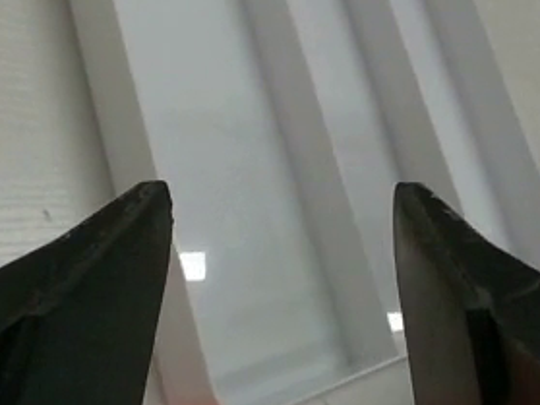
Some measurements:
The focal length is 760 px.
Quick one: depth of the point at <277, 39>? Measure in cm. The camera is 38.6 centimetres from the point at <277, 39>.
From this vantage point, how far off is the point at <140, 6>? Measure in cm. That's 36.4 centimetres.
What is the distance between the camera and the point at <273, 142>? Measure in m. Close to 0.386 metres.
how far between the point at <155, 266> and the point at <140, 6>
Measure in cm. Around 24.6 centimetres, point to point.
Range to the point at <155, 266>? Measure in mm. 145 millimetres, roughly.
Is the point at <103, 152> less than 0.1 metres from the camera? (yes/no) no
